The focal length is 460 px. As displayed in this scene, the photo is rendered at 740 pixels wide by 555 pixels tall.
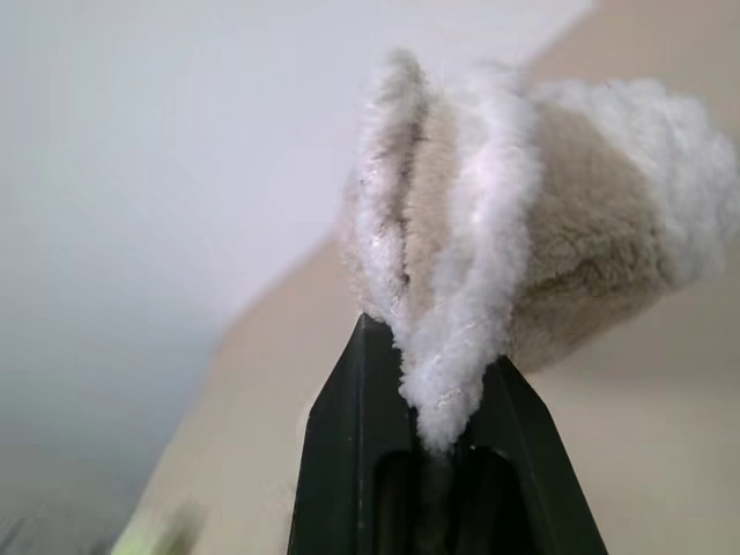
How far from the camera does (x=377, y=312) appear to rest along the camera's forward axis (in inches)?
2.82

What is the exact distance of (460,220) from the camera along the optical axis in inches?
2.55

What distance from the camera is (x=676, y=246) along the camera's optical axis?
8.3 cm

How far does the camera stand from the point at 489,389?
0.06m

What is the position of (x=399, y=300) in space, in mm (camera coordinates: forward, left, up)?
(68, -5, -4)

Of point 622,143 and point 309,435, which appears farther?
point 622,143

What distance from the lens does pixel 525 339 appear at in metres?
0.09

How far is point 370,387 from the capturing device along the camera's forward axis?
0.06 metres

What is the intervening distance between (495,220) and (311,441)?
3.8cm

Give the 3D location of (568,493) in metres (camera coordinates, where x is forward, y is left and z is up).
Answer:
(0.056, -0.025, -0.027)

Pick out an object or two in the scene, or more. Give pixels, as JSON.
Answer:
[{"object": "towel", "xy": [545, 221]}]

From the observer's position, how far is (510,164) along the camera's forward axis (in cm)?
6.3

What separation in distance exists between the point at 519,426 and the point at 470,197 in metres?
0.03

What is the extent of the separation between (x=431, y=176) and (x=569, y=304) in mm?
36

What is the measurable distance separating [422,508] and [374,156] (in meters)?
0.05

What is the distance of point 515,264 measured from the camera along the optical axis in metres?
0.06
